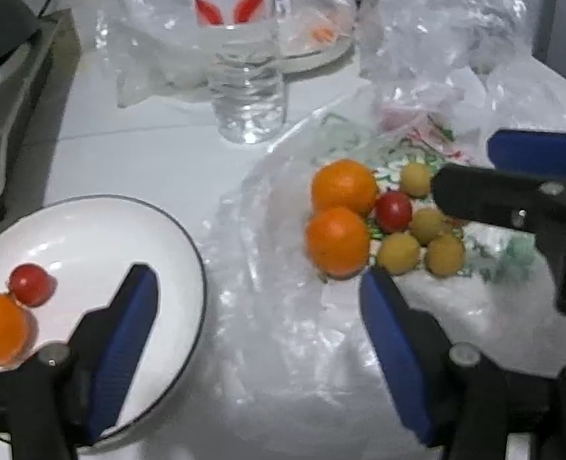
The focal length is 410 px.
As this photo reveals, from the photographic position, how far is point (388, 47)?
0.30 metres

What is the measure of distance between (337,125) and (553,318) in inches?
8.36

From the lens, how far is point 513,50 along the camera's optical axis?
0.958 feet

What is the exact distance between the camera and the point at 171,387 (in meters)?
0.18

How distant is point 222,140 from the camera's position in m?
0.36

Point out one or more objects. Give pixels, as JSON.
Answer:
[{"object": "clear water bottle", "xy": [238, 6]}]

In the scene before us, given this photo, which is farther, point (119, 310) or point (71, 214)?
point (71, 214)

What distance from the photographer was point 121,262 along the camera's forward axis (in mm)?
258

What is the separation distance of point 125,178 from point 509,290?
0.31 m

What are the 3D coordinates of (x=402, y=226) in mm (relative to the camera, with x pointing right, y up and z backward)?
(79, 1, -265)

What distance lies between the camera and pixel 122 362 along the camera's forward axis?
88mm

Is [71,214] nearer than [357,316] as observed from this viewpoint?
No

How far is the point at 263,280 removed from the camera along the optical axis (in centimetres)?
22.2

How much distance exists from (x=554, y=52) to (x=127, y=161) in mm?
689

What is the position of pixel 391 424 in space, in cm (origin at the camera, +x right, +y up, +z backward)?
(5.5, -9.9, -18.7)

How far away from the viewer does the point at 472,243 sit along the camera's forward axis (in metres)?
0.26

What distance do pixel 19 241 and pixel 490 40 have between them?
0.40 m

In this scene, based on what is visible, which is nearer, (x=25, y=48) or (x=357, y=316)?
(x=357, y=316)
